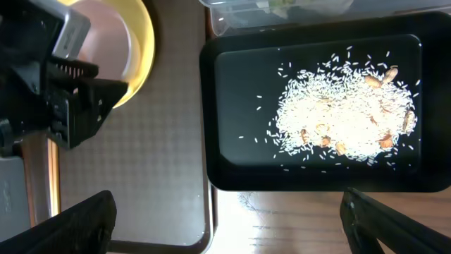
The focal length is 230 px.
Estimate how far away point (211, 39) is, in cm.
30.3
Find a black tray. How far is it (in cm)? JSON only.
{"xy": [242, 59], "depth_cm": 30.2}
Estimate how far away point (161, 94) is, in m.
0.328
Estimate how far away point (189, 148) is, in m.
0.327
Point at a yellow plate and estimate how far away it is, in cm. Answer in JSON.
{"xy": [135, 17], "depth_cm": 31.1}
